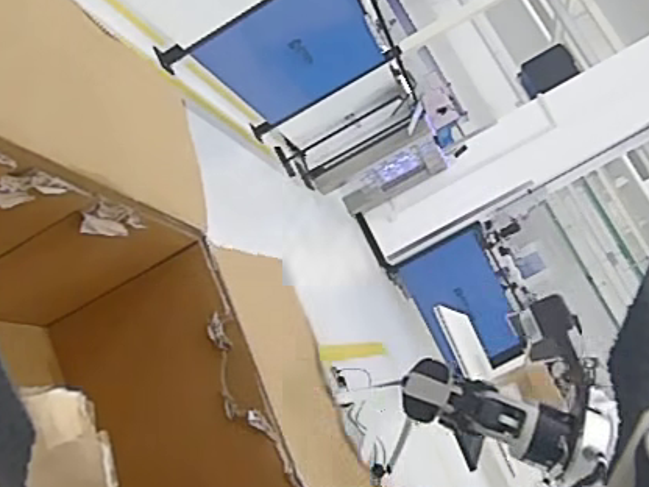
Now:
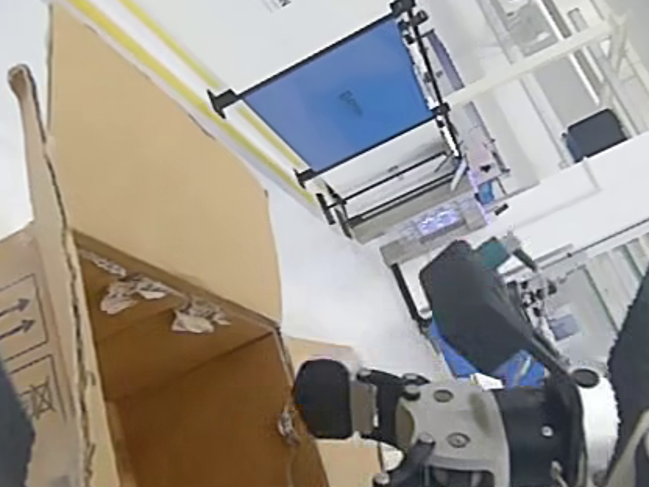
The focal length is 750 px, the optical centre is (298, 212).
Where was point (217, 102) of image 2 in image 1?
[164, 57]
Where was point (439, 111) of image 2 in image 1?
[391, 55]
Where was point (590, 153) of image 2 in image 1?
[545, 89]
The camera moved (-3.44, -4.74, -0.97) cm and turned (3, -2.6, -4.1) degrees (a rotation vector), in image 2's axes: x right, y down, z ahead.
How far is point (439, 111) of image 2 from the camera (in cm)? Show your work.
In image 1: (391, 55)
Lens distortion: small
Corrected for the turn = (391, 55) rotated by (-3, 2.6, 4.1) degrees = (434, 103)
Shift in y = 103 - 111 = -8 px, too small to triangulate
Depth ≈ 463.8 cm
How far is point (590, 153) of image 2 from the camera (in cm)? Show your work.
In image 1: (545, 89)
Lens distortion: small
Corrected for the turn = (545, 89) rotated by (-3, 2.6, 4.1) degrees = (588, 147)
Shift in y = 147 - 153 = -6 px, too small to triangulate
Depth ≈ 621.3 cm
